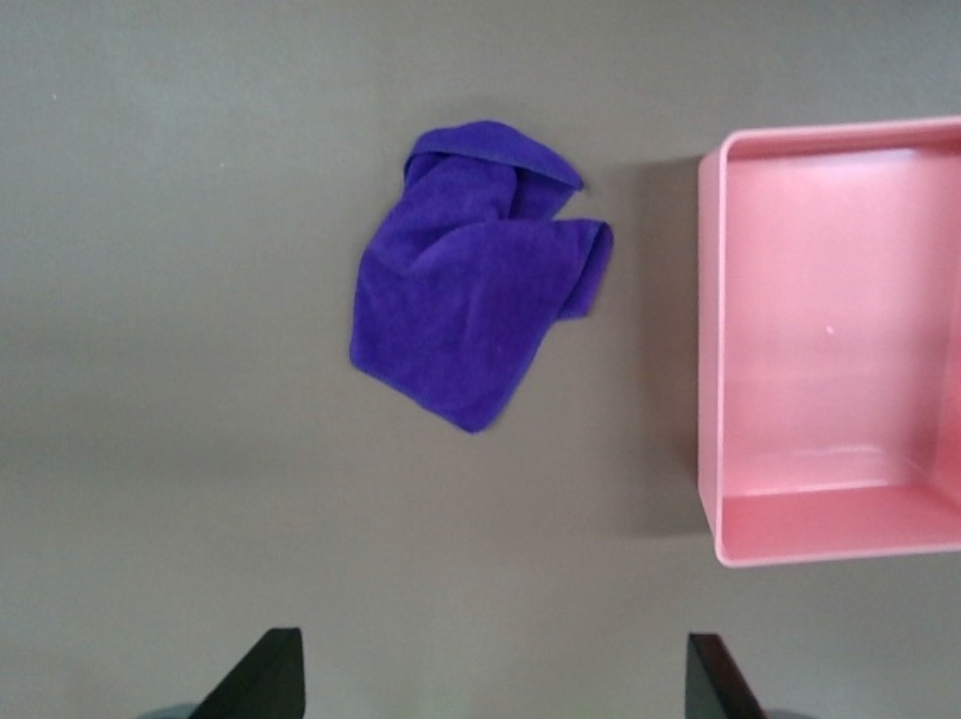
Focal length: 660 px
### Which side of the image would the cloth at x=470, y=270 move toward on its way to the pink bin at x=884, y=262, the left or the right?
right

### Quick check: is the cloth at x=470, y=270 narrow enough for fingers that open to 10 in?
yep

